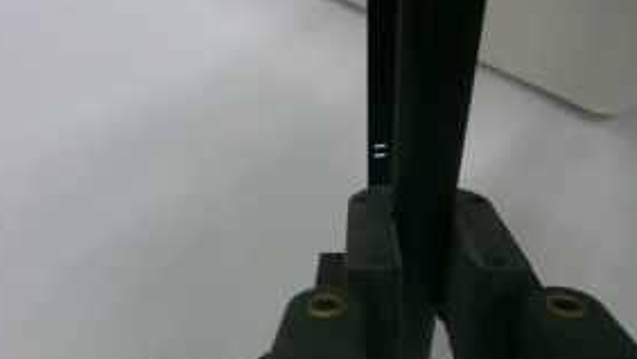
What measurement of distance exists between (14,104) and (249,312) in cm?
16.6

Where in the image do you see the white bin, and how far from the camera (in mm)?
(574, 1), 221 mm

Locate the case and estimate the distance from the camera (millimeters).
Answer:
(437, 68), 73 millimeters

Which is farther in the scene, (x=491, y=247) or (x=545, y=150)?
(x=545, y=150)

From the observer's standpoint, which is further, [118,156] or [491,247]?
[118,156]

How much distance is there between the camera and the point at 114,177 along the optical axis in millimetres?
230

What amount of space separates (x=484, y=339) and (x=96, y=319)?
15.5 centimetres

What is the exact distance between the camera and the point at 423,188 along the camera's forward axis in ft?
0.277

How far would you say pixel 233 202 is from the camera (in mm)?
221

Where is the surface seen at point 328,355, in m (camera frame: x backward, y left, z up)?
(-0.061, -0.001, -0.022)

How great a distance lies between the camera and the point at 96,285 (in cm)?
19.5

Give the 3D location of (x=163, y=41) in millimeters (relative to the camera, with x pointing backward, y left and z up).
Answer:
(-296, 88, 79)

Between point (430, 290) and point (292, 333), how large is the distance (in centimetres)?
3.9

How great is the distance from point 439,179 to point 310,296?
3.0cm

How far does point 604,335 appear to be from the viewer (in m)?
0.060

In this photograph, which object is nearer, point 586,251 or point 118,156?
point 586,251

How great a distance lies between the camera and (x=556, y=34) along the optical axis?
23.7 cm

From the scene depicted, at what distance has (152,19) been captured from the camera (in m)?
0.310

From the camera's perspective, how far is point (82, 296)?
0.192 m
